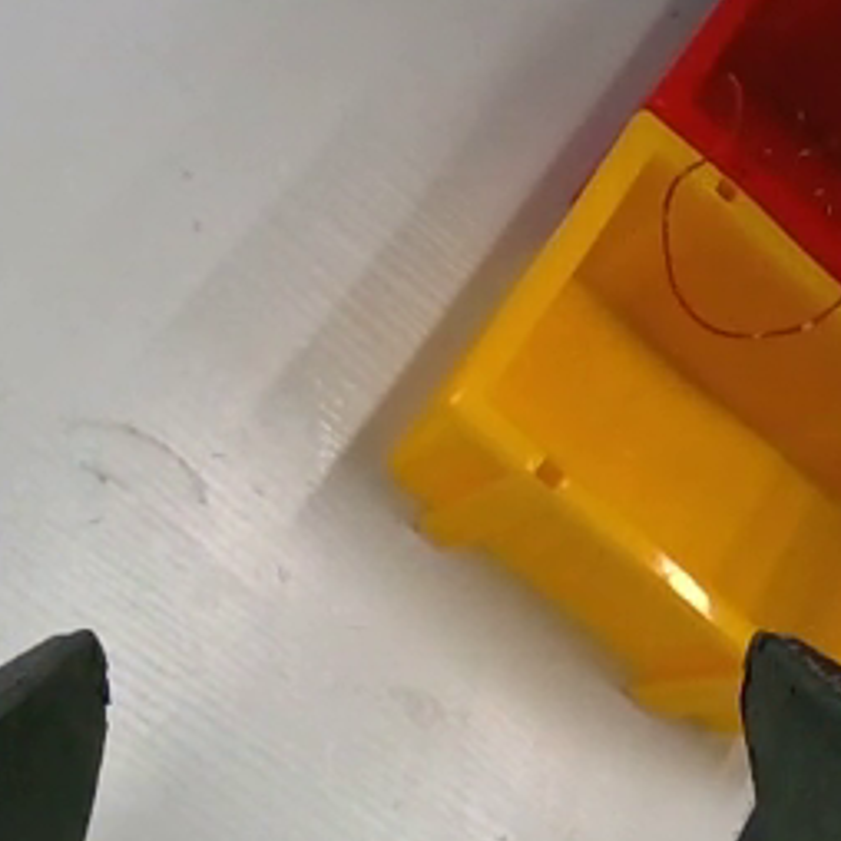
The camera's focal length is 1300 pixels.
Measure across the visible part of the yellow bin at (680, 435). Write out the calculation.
Physical size ≈ 12.9 cm
Opposite edges: (578, 619), (839, 285)
Size in pixels = √((839 − 578)² + (619 − 285)²) = 424 px
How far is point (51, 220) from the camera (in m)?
0.384
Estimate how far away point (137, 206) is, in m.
0.394
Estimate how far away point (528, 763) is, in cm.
40.6
